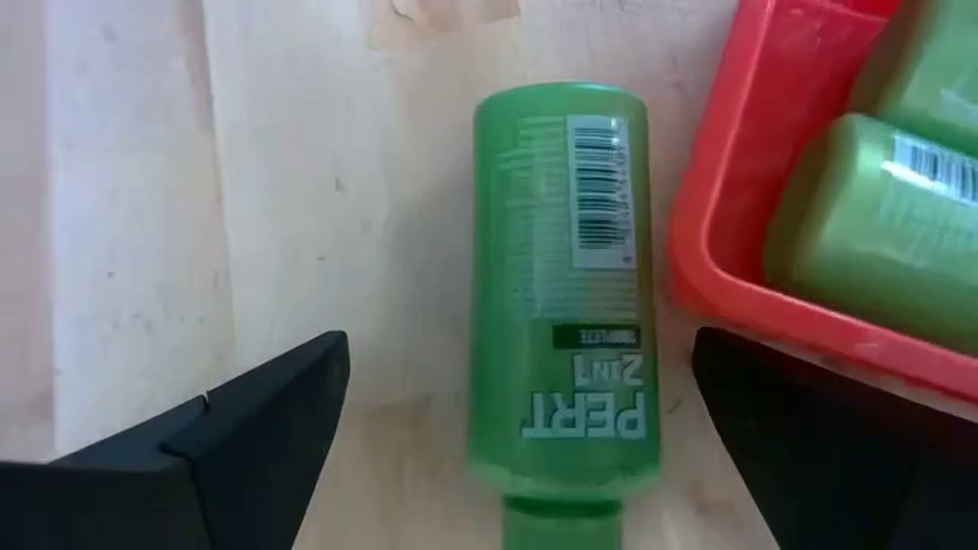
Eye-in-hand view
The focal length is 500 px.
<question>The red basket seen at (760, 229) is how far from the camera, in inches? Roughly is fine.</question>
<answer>4 in</answer>
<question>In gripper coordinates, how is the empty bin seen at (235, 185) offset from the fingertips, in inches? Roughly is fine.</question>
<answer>I don't see the empty bin anywhere in the frame.</answer>
